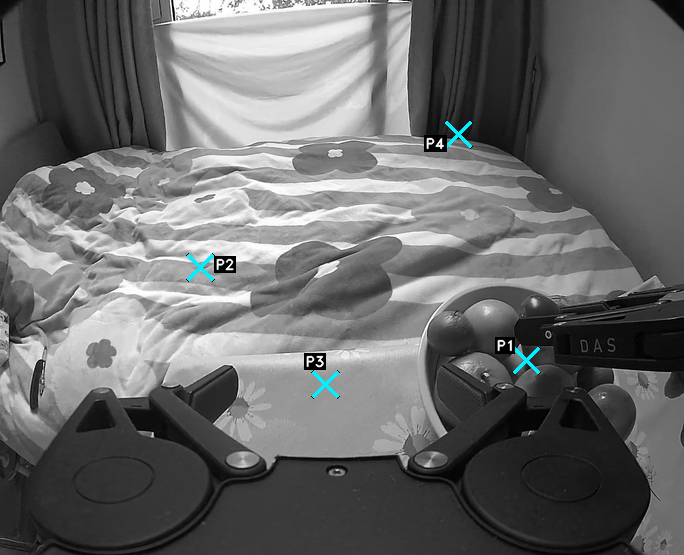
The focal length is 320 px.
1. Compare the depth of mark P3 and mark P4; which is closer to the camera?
mark P3
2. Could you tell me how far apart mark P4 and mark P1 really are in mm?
1346 millimeters
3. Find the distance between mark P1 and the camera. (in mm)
232 millimeters
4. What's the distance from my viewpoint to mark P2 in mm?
659 millimeters
